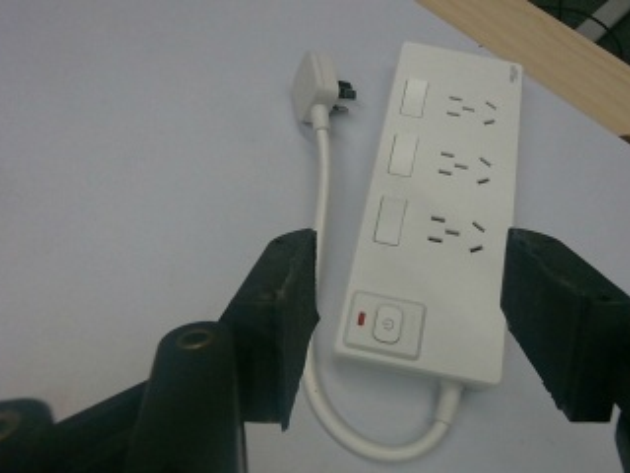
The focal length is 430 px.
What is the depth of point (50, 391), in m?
0.216
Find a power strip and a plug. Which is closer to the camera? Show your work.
Power strip: at (422, 320), depth ~ 21.8 cm
Plug: at (317, 91), depth ~ 26.1 cm
Depths: 21.8 < 26.1
Answer: power strip
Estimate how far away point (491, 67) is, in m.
0.289
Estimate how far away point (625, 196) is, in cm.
28.3
